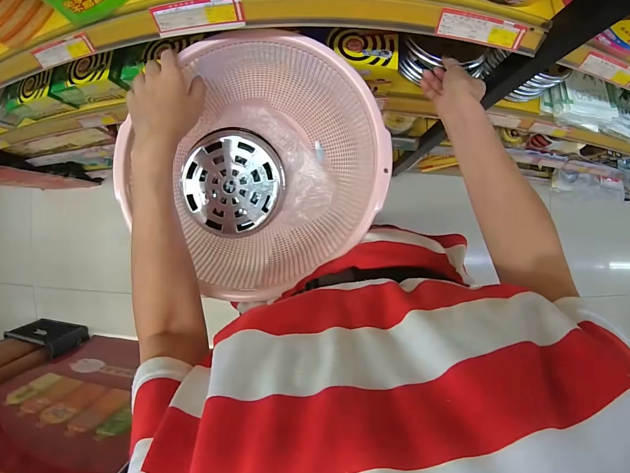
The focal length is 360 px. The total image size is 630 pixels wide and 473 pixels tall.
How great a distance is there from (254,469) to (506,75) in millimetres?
489

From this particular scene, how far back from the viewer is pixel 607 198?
1072 millimetres

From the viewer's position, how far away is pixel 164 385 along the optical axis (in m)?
0.249

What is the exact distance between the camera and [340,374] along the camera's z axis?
0.216m

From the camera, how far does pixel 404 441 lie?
0.162m

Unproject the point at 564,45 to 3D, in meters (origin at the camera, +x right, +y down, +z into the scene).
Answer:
(0.255, -0.211, 0.273)

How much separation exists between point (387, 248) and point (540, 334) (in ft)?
0.703

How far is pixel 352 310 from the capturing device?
0.922ft

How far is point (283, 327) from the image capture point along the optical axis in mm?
271

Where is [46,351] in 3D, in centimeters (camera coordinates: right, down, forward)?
(-112.1, 43.5, 111.7)

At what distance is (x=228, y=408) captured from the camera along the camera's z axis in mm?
204

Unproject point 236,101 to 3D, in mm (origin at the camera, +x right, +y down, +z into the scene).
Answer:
(-109, -185, 461)

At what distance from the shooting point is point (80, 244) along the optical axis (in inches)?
59.16

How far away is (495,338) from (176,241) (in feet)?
0.949

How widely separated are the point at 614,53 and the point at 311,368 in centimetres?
45.3

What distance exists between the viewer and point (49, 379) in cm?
92.6

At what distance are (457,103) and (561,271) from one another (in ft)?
0.716
